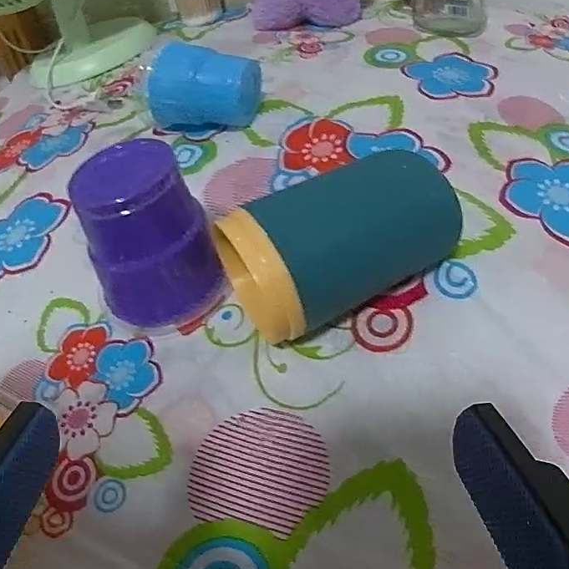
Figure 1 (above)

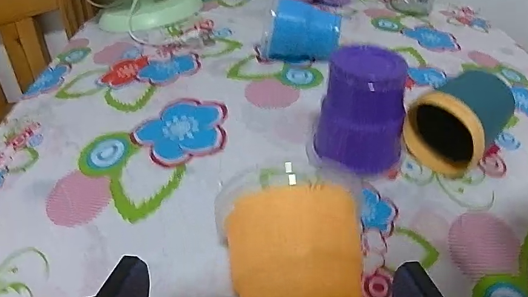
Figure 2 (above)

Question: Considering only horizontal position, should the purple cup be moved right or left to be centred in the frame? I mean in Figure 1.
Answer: Right

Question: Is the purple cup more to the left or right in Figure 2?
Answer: Right

